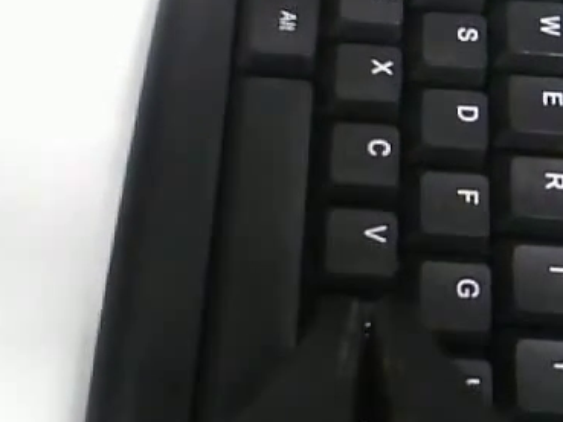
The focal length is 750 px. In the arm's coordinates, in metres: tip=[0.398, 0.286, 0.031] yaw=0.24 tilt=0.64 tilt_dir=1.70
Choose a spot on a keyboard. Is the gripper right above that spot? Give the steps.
Keyboard: pixel (466, 46)
Where the gripper would land: (352, 392)
Gap right in the picture ≈ 0.023 m
Gap up in the picture ≈ 0.075 m
Picture right, in the arm's axes = (cos(yaw), sin(yaw)) = (cos(0.24), sin(0.24)) = (0.971, 0.238)
Picture up, in the arm's axes = (-sin(yaw), cos(yaw)) = (-0.238, 0.971)
Move = gap right × picture right + gap up × picture up = 0.023 × (0.971, 0.238) + 0.075 × (-0.238, 0.971) = (0.004, 0.078) m
Goal = tip + move = (0.398, 0.286) + (0.004, 0.078) = (0.402, 0.364) m
Distance to move = √(0.004² + 0.078²) = 0.078 m
Lined up (within 0.02 m)? 0.078 ≥ 0.02, so no
